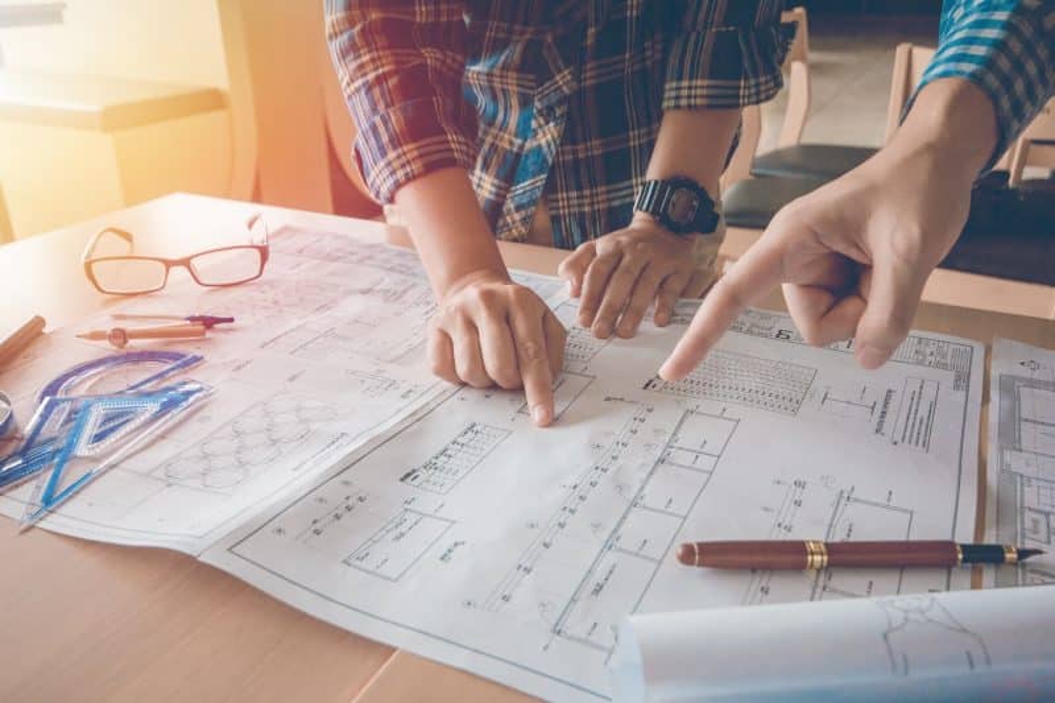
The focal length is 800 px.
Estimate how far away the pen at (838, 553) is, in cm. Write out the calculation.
Edge pixels: (677, 553), (1044, 553)
Actual span across the line of sight ≈ 16.1 cm
Span in the image = 1044 - 677 = 367 px
Distance = focal length × actual span / span in the image = 800 × 16.1 / 367 = 35.1 cm
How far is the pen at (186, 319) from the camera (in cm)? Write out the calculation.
Edge pixels: (112, 314), (233, 322)
Actual span across the line of sight ≈ 9.5 cm
Span in the image = √((233 - 112)² + (322 - 314)²) = 121 px
Distance = focal length × actual span / span in the image = 800 × 9.5 / 121 = 62.8 cm
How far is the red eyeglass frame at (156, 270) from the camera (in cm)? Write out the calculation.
Edge pixels: (82, 264), (270, 248)
Actual span across the line of sight ≈ 17.3 cm
Span in the image = √((270 - 82)² + (264 - 248)²) = 189 px
Distance = focal length × actual span / span in the image = 800 × 17.3 / 189 = 73.2 cm
